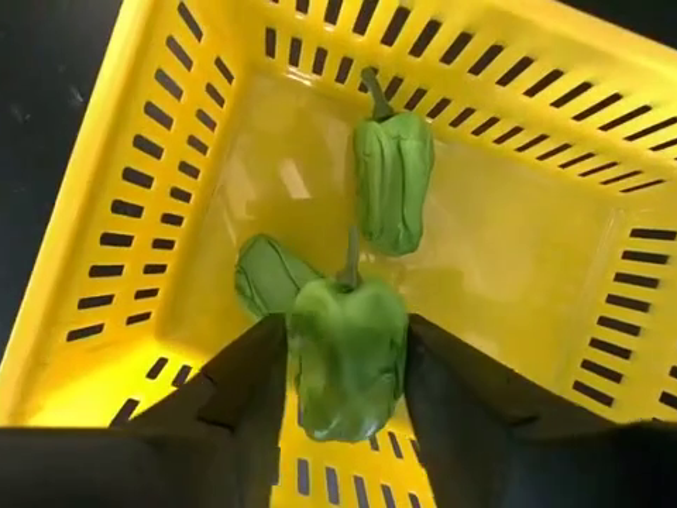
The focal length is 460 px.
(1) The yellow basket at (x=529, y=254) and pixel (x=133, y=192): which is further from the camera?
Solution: yellow basket at (x=529, y=254)
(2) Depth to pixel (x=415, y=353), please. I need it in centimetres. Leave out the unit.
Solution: 9.2
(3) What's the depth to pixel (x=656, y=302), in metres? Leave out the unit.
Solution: 0.124
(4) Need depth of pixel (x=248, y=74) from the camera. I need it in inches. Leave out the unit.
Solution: 5.0
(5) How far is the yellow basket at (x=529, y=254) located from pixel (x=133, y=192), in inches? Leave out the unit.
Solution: 4.4
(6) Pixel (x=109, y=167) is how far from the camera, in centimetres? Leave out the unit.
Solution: 8.2
